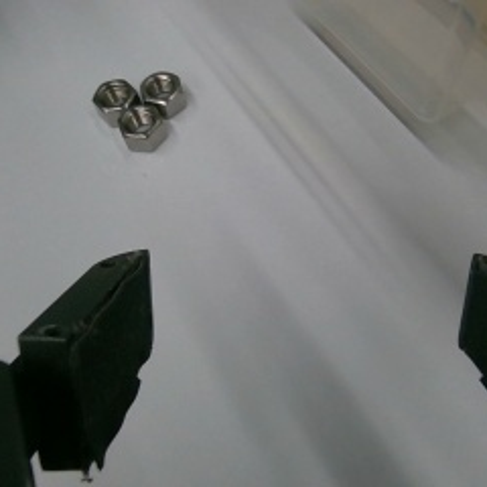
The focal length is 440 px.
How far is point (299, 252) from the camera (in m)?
0.199
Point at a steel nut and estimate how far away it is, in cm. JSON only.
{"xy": [143, 124], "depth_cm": 22.9}
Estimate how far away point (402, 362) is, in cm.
17.7
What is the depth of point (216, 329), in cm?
18.7
